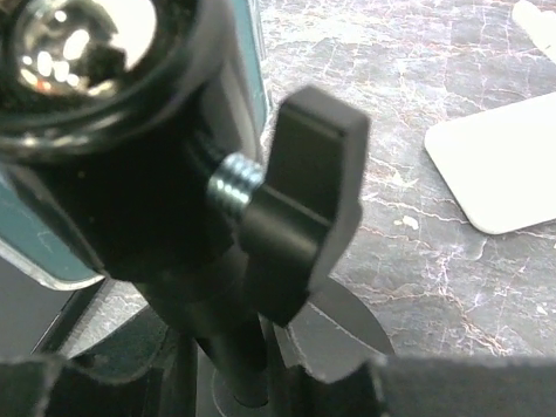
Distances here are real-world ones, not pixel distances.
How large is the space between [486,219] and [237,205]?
18.1 centimetres

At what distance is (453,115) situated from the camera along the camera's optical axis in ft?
0.847

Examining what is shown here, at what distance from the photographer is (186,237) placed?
0.232 ft

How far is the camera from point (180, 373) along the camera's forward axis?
0.083 meters

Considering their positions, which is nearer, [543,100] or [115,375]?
[115,375]

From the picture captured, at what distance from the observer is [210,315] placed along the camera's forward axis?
0.294 ft

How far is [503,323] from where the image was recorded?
197 mm

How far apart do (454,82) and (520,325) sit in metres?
0.141

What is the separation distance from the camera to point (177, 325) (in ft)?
0.287

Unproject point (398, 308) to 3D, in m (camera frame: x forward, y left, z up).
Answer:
(0.203, -0.052, -0.043)

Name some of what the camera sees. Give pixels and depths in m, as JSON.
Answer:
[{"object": "phone stand", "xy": [90, 55], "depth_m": 0.055}]

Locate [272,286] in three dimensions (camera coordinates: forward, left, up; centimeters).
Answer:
(6.9, 0.1, -1.2)

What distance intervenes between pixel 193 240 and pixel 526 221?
0.618ft

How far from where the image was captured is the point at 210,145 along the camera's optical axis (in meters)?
0.066

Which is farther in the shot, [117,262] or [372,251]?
[372,251]

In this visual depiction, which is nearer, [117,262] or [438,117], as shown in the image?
[117,262]

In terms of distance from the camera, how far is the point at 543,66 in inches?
10.72
